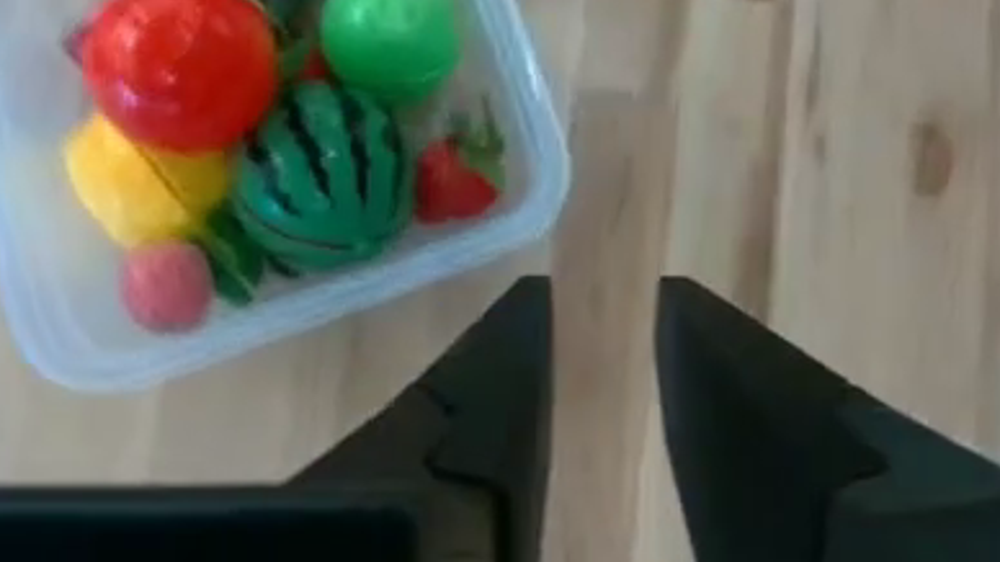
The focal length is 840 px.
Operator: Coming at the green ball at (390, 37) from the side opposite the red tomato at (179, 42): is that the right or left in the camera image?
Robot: Right
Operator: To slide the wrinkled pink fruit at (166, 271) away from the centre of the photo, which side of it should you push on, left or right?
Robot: Right
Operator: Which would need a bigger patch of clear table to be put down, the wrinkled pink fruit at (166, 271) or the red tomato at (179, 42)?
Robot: The red tomato
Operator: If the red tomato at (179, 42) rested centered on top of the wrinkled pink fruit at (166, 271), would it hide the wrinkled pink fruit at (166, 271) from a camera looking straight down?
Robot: Yes
